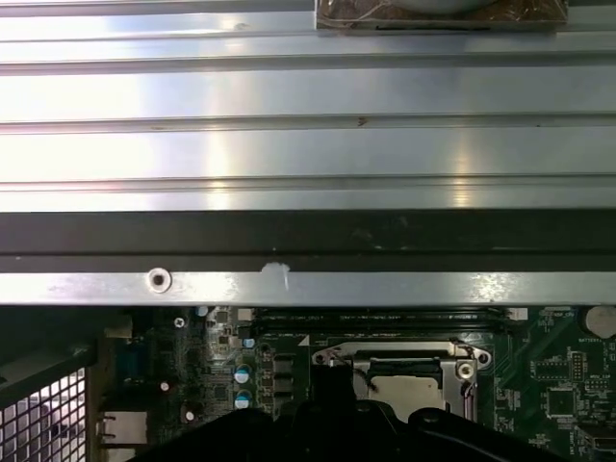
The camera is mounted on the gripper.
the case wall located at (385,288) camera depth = 74 millimeters
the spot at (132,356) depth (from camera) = 218 millimeters
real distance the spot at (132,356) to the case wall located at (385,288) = 194 millimeters
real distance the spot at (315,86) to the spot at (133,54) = 123 millimeters
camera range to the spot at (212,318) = 223 millimeters
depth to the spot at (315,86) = 252 millimeters
